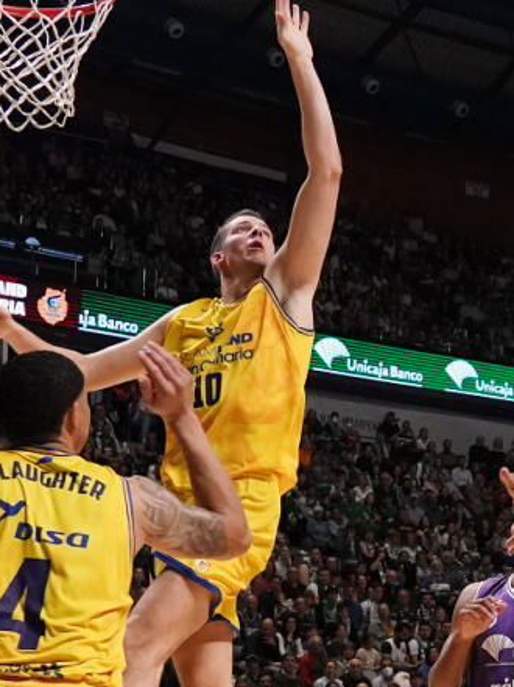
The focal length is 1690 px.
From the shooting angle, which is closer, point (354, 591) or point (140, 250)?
point (354, 591)

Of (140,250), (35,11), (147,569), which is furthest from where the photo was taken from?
(140,250)

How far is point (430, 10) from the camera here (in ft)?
103

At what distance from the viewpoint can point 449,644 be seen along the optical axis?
6658 mm

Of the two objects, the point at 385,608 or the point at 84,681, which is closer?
the point at 84,681

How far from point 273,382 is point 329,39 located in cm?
2654

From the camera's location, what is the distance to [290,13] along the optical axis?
5620 millimetres

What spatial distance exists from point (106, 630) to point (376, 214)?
30.5m

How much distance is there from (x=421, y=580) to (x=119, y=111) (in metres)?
11.0

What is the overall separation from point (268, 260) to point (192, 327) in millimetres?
364

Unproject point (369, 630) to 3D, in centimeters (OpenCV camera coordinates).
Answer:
(143, 364, 2131)

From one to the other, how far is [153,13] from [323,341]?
6.56 meters

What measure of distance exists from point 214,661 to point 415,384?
2391 centimetres

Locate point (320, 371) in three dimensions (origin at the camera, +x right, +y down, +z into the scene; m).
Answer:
(1.04, 0.46, 28.05)

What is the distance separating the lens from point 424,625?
2215 cm

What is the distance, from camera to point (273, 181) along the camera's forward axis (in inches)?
1285

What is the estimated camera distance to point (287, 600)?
2101cm

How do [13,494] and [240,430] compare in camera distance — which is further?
[240,430]

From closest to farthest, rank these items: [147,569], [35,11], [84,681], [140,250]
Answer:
[84,681] → [35,11] → [147,569] → [140,250]

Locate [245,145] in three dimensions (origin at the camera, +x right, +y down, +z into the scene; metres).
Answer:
(-0.21, -3.74, 32.78)

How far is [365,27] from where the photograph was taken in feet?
104

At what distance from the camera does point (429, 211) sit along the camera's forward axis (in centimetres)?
3519

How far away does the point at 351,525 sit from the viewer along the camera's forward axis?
983 inches
